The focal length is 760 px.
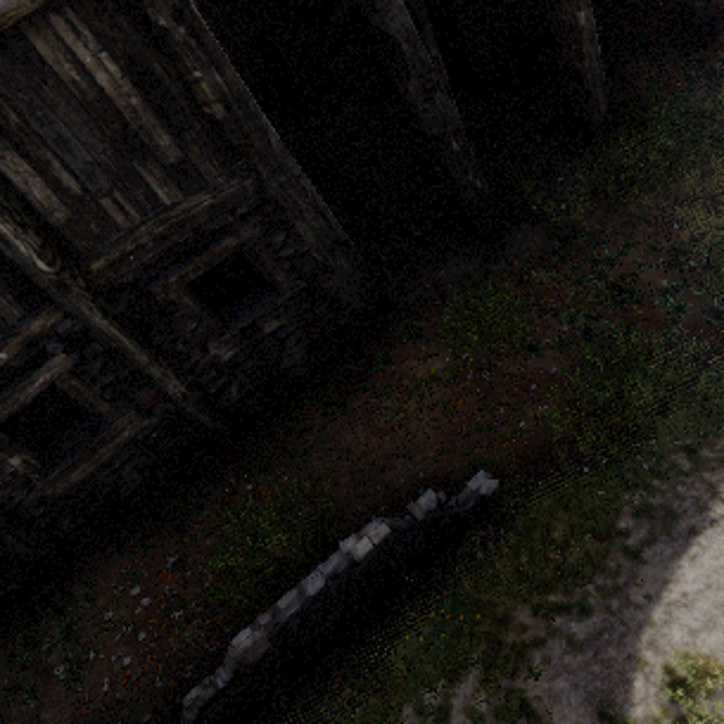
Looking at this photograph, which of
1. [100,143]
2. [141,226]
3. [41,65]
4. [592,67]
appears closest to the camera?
[41,65]

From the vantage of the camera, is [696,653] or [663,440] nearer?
[696,653]

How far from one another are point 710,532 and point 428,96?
5550mm

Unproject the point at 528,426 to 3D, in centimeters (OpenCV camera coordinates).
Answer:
(187, 71, 841)

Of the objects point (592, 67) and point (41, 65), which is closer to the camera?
point (41, 65)

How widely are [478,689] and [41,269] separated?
18.4 feet

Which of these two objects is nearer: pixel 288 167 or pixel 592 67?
pixel 288 167

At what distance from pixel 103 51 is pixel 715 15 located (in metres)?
9.87

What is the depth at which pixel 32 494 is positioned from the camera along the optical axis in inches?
343

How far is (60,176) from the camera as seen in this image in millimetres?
7231

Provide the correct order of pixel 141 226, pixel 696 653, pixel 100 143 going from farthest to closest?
pixel 141 226 → pixel 100 143 → pixel 696 653

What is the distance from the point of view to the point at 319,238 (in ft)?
29.3

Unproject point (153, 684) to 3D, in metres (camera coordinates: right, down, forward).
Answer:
(-2.12, 3.31, 7.91)

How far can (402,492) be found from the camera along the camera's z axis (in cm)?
840

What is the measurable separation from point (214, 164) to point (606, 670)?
6078 millimetres

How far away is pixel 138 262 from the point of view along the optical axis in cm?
801

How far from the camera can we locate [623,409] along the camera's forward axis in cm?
760

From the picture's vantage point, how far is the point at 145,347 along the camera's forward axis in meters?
8.46

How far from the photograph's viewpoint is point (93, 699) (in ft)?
26.2

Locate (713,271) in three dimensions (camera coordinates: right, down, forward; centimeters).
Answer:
(414, -106, 876)

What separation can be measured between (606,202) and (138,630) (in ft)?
26.0

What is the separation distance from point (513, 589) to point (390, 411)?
2.77 metres

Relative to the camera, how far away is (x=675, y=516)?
23.0 ft
